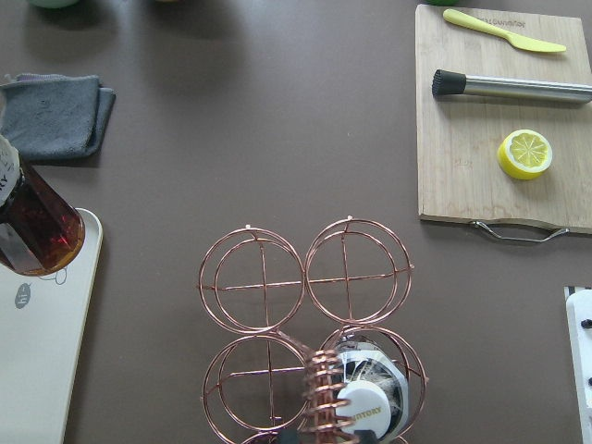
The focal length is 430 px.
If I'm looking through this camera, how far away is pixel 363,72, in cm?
59.5 cm.
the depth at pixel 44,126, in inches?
21.3 in.
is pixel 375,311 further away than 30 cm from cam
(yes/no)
Yes.
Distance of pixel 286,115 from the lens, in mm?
568 mm.
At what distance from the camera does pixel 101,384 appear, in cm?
45.0 cm.
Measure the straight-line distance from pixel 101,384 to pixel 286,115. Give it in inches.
15.1 in.
